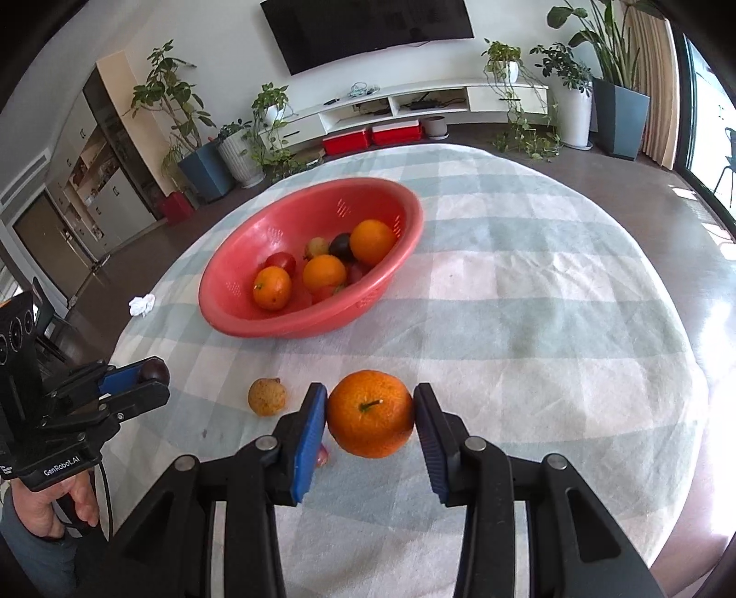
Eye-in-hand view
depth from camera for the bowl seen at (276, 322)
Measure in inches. Roughly 6 in from the viewpoint.
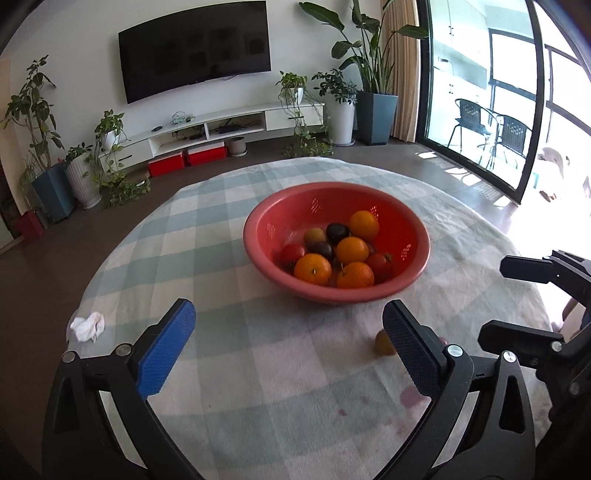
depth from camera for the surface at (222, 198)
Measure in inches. Roughly 16 in from the viewpoint.
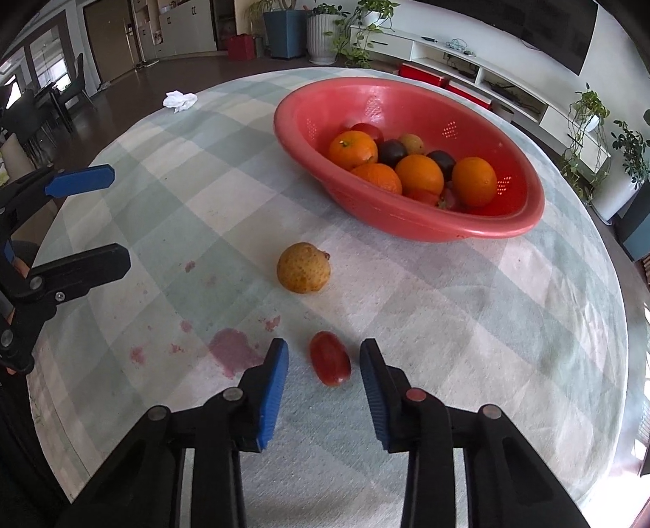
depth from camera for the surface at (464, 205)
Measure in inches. Roughly 7 in from the viewpoint.
